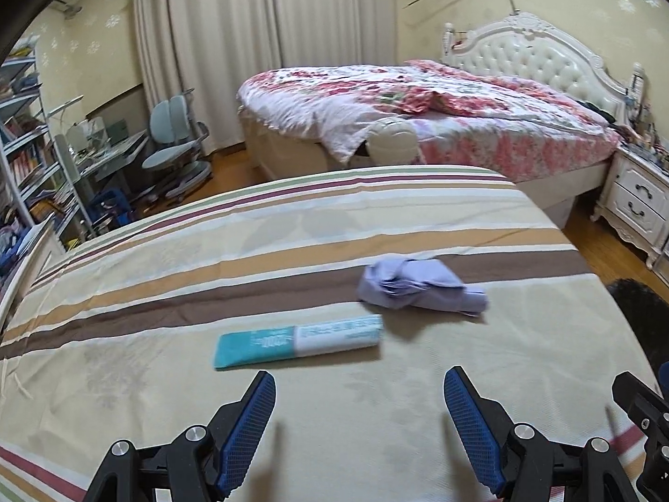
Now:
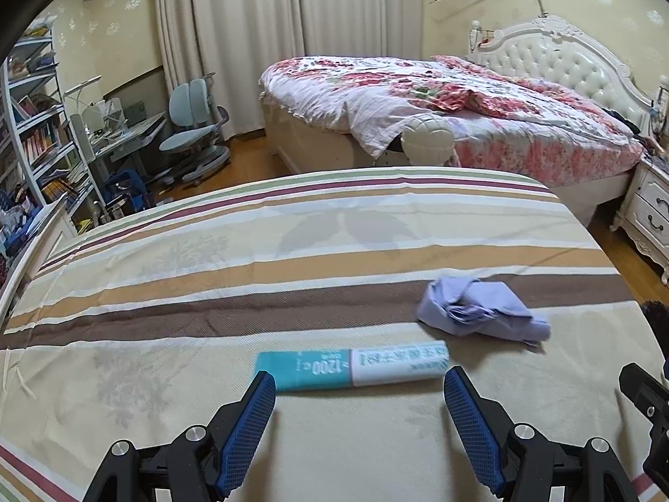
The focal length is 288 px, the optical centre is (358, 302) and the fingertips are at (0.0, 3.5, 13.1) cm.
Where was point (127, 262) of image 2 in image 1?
[113, 270]
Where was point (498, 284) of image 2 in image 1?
[433, 261]
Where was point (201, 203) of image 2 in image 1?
[178, 214]
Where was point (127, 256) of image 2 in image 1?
[112, 265]
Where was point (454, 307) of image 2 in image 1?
[387, 283]
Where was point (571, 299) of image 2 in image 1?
[518, 274]
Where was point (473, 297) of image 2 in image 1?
[407, 274]
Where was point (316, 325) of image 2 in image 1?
[271, 309]
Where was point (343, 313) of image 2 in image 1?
[294, 298]
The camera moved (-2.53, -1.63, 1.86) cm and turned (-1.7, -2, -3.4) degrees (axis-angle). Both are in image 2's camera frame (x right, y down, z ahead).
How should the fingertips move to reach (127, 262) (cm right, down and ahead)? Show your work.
In image 1: (113, 270)
Lens distortion: too large to triangulate
Depth by eye ≈ 20.8 cm
Right of the camera ≈ -22.3 cm
Down from the camera ≈ -3.9 cm
Offset = (right, down, depth) - fingertips = (-22.3, -3.9, 20.8) - (0.0, 3.5, 13.1) = (-22.3, -7.4, 7.7) cm
Between the fingers? no
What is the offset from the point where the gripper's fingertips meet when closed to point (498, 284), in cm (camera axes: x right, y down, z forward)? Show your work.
In image 1: (433, 261)
Lens distortion: too large to triangulate
Depth by eye ≈ 14.3 cm
Right of the camera ≈ 7.6 cm
Down from the camera ≈ -1.0 cm
Offset = (right, down, depth) - fingertips = (7.6, -1.0, 14.3) - (0.0, 3.5, 13.1) = (7.6, -4.5, 1.2) cm
Between the fingers? no
